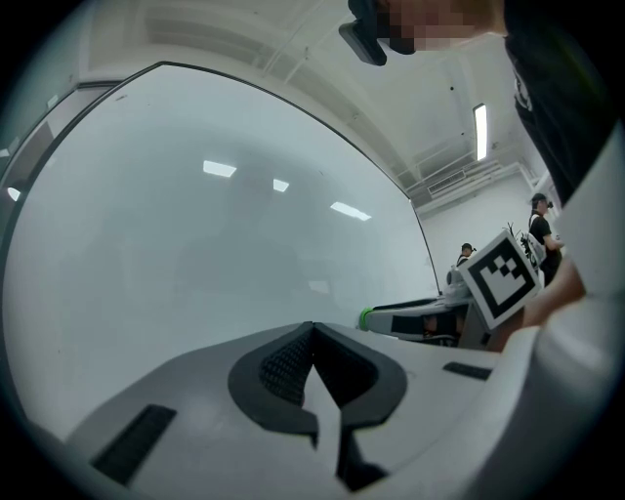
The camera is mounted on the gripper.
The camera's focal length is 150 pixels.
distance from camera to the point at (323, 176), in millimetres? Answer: 264 millimetres
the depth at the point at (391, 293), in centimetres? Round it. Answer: 29 centimetres
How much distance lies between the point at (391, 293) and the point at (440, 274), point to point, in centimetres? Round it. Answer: 377 centimetres
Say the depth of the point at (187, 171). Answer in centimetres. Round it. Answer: 12 centimetres
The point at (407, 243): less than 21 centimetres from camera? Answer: Nope
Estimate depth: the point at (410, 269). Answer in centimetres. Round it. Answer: 42 centimetres
